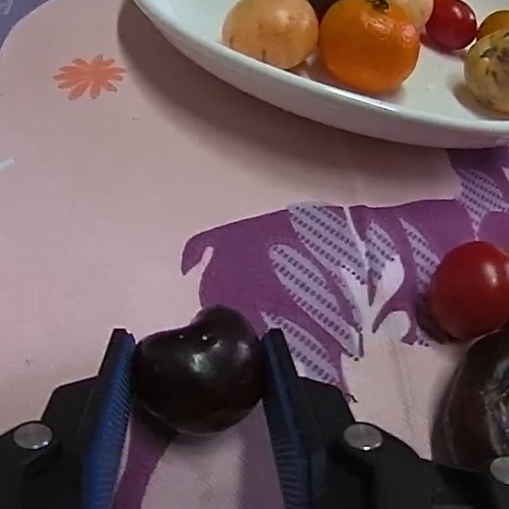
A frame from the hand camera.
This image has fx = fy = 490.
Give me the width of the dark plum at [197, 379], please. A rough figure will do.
3 centimeters.
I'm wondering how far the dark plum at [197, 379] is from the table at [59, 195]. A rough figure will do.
9 centimeters.
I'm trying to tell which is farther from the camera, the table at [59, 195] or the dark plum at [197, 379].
The table.
